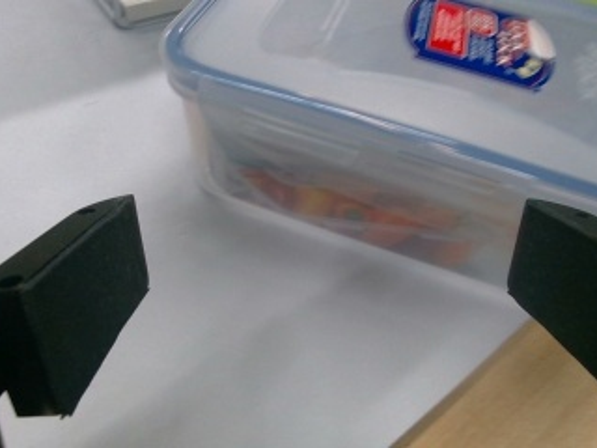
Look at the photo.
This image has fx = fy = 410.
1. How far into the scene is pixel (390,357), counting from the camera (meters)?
Around 0.147 metres
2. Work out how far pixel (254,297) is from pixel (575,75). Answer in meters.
Around 0.149 metres
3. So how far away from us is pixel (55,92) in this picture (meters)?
Around 0.202 metres
